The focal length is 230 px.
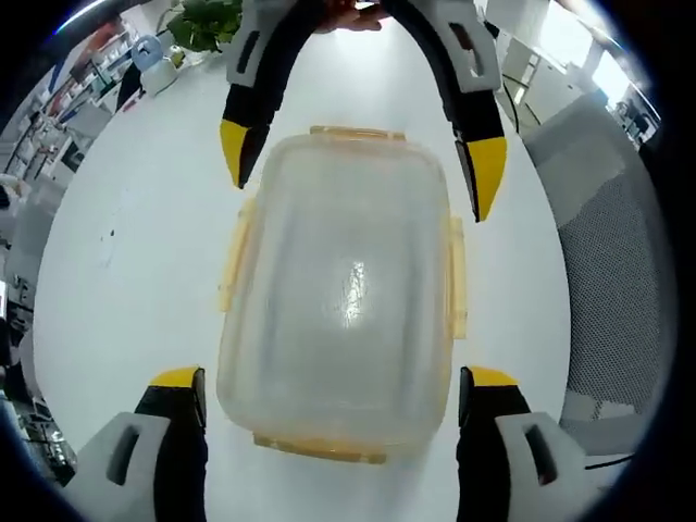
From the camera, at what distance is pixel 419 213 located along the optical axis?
0.188 meters

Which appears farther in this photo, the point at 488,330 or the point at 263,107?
the point at 488,330

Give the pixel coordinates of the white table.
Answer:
(131, 283)

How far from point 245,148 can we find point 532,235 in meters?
0.267

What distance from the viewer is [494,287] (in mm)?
167

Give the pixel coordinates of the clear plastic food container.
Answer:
[339, 294]

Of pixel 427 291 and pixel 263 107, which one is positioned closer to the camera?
pixel 263 107

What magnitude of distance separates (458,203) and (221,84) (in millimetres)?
496

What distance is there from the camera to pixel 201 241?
0.194 m

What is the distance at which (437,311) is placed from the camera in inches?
6.27

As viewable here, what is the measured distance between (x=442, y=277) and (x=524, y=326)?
0.321 ft

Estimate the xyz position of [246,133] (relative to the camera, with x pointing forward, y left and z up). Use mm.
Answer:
(103, 53, 71)

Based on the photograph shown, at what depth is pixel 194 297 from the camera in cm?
17.7

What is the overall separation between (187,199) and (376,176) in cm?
21.1

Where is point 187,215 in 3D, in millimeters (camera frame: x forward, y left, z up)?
(206, 170, 52)

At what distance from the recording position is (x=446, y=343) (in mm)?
152

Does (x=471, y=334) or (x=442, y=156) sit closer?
(x=471, y=334)

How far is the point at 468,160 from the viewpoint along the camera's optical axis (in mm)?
90

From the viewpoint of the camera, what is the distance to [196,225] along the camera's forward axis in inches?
7.91
